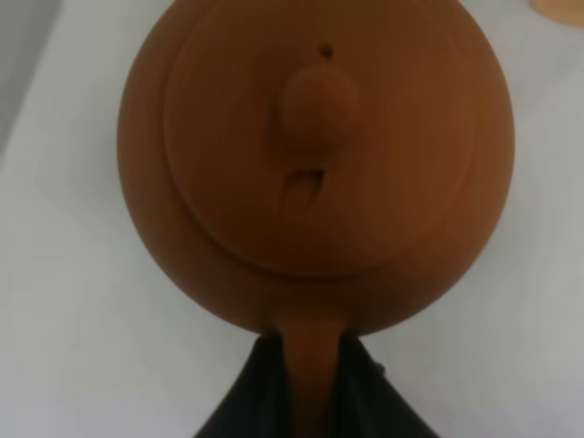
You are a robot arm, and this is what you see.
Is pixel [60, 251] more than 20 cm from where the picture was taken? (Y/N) Y
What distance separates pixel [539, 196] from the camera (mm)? ~199 mm
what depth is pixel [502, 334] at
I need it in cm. ~20.3 cm
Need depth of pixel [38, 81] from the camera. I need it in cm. ~29.2 cm
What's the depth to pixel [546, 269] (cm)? ~19.8 cm
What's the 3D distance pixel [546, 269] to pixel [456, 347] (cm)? ~4.3 cm
